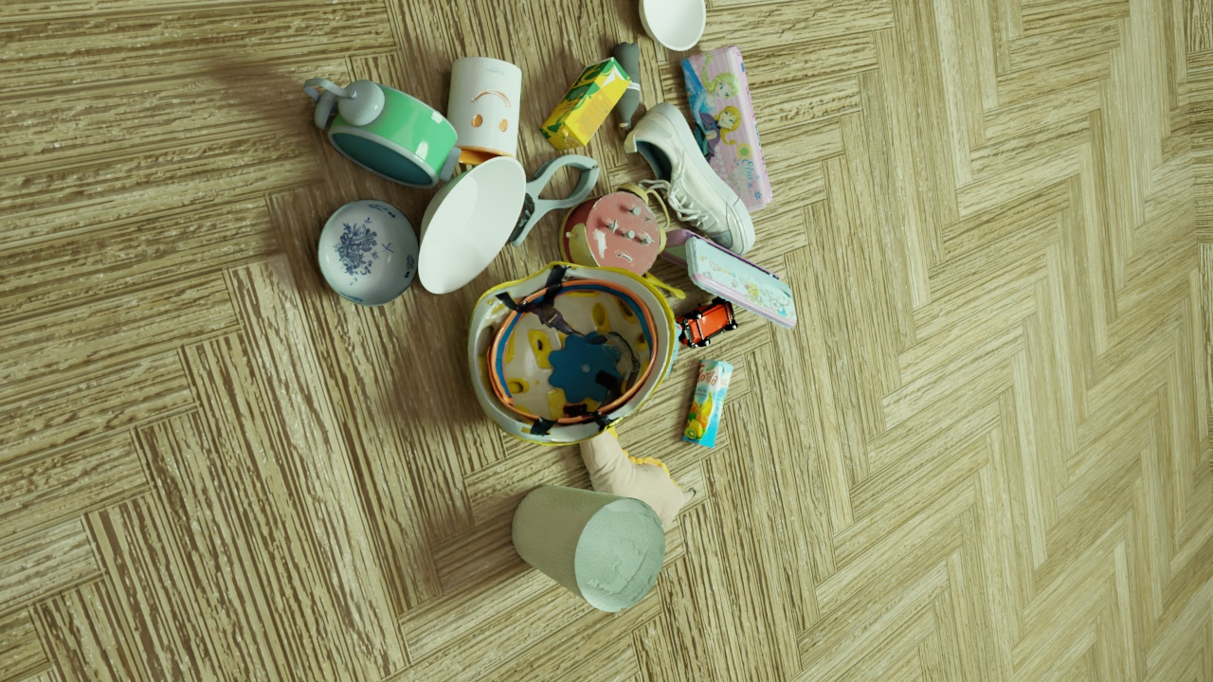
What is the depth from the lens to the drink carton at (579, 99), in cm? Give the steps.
Edge pixels: (619, 63), (554, 147)
Real size parallel to the image plane ~ 13.3 cm
Apparent size = sqrt((619 - 554)**2 + (147 - 63)**2) = 106 px
Focal length ~ 870 px
Depth = focal length * real size / apparent size = 870 * 13.3 / 106 = 109.2 cm
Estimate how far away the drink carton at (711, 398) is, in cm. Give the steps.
Edge pixels: (718, 360), (697, 444)
Real size parallel to the image plane ~ 12.5 cm
Apparent size = sqrt((718 - 697)**2 + (444 - 360)**2) = 87 px
Depth = focal length * real size / apparent size = 870 * 12.5 / 87 = 125.0 cm
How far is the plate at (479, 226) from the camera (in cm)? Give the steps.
Edge pixels: (517, 160), (421, 284)
Real size parallel to the image plane ~ 17.6 cm
Apparent size = sqrt((517 - 421)**2 + (284 - 160)**2) = 157 px
Depth = focal length * real size / apparent size = 870 * 17.6 / 157 = 97.5 cm
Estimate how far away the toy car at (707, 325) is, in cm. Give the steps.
Edge pixels: (678, 339), (732, 308)
Real size parallel to the image plane ~ 8.9 cm
Apparent size = sqrt((732 - 678)**2 + (339 - 308)**2) = 62 px
Depth = focal length * real size / apparent size = 870 * 8.9 / 62 = 124.9 cm
